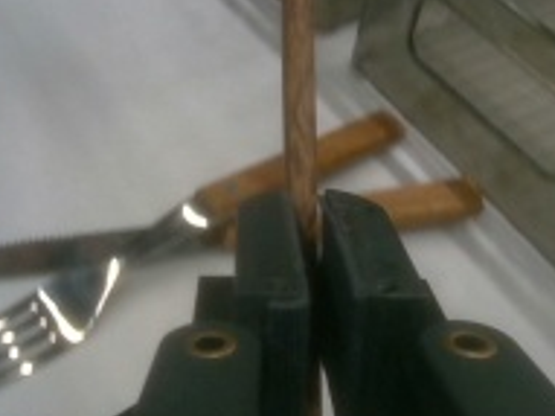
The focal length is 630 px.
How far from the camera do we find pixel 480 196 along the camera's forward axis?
239mm

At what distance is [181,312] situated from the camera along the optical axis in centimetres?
21.1

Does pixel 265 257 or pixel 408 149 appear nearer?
pixel 265 257

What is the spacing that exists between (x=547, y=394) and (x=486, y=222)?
0.196 metres

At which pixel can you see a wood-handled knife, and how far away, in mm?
[56,248], 219 mm

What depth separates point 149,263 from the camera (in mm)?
220

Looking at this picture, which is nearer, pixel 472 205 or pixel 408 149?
pixel 472 205

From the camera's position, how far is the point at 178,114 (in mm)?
268

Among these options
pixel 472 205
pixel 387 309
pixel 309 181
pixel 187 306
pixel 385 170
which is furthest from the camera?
pixel 385 170

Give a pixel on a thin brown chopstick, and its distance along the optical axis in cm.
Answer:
[297, 24], 9.7 cm

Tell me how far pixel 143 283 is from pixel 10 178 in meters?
0.070

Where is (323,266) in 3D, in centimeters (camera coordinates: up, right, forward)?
(-0.8, 0.7, 9.1)

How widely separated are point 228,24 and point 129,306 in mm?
160

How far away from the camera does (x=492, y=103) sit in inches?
11.31

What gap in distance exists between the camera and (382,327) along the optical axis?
75 mm

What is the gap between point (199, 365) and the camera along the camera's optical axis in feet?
0.217

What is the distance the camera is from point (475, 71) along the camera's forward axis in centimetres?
30.1

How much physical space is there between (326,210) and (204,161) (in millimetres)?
164

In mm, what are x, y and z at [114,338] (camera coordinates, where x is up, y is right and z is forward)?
(-42, -53, 203)
